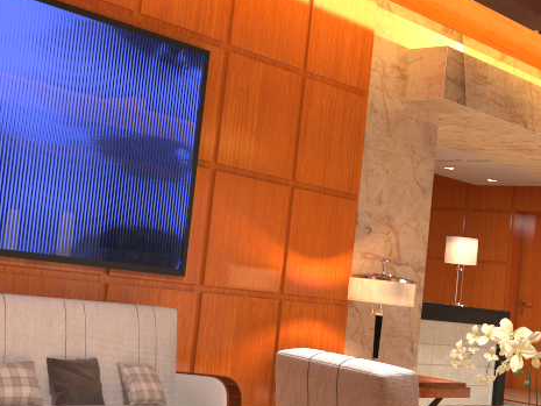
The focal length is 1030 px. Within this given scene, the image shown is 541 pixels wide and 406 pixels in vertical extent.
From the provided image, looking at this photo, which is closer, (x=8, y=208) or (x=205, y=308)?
(x=8, y=208)

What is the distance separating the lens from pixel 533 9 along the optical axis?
24.4 feet

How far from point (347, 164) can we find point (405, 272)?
1212 mm

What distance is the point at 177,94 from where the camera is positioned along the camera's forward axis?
6.39 metres

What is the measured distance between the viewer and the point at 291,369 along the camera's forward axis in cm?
298

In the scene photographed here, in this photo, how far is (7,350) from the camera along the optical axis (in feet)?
17.1

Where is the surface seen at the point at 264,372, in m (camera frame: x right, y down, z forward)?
(-0.04, 1.17, 7.15)

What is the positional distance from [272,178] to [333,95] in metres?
0.89

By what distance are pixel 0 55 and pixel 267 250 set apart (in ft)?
8.20

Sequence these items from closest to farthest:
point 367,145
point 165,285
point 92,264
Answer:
point 92,264
point 165,285
point 367,145

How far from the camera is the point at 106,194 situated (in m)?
5.99

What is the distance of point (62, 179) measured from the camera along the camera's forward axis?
18.8 ft

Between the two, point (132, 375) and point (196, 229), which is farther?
point (196, 229)

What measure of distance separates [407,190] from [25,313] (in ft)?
13.2

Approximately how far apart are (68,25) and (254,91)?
5.40ft

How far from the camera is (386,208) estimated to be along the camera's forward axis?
27.1ft

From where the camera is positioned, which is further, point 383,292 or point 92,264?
point 383,292

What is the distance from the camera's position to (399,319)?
27.7ft

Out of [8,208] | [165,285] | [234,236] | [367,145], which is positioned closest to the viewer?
[8,208]

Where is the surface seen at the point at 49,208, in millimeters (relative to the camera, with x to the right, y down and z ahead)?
(-1232, 33, 5680)

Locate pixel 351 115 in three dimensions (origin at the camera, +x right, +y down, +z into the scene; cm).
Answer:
(61, -66, 782)

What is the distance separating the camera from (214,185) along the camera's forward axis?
6735 mm

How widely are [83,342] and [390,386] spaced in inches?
128
